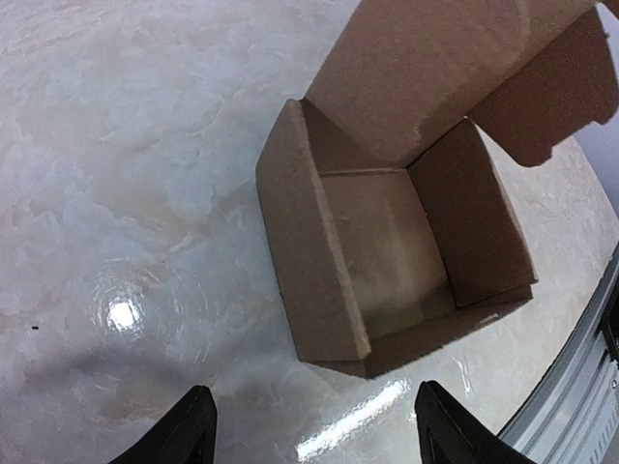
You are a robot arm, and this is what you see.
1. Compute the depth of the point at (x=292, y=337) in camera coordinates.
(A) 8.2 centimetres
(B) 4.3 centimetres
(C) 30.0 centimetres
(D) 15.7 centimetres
(D)
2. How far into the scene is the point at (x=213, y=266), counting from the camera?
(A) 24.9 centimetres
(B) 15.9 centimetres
(B)
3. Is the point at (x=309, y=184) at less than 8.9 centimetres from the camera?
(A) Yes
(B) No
(B)
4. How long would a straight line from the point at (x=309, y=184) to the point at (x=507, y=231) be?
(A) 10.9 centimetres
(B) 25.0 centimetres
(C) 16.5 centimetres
(A)
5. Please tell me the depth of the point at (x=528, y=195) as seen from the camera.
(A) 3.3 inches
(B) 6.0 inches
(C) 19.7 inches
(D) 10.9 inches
(D)
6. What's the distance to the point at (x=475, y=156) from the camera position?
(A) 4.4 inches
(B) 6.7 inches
(B)
